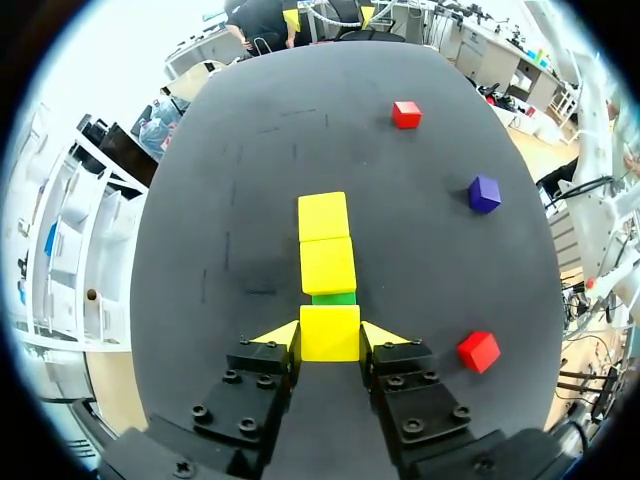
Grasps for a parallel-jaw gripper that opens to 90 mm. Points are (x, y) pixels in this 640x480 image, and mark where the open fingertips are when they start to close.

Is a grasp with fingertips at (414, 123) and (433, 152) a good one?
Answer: No

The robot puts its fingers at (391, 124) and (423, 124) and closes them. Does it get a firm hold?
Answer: Yes

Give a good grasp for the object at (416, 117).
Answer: [[386, 121], [425, 121]]

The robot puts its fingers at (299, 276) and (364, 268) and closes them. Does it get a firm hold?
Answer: Yes

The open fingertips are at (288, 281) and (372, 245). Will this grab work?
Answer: Yes

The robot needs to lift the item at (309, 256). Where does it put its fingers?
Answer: [[294, 256], [366, 248]]

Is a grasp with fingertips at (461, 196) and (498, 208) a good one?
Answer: Yes

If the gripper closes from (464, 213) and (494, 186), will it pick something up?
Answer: Yes

